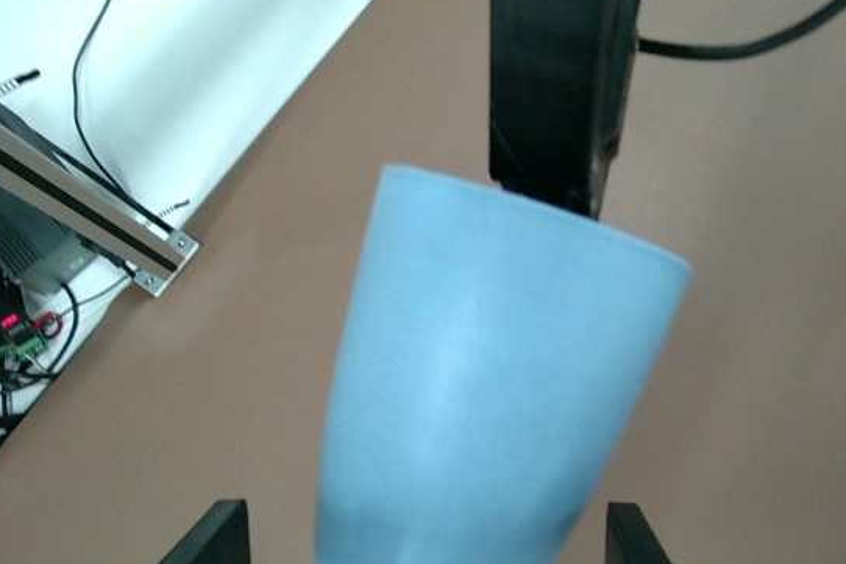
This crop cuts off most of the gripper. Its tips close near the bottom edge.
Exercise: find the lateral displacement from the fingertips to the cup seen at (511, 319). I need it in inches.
right 0.8 in
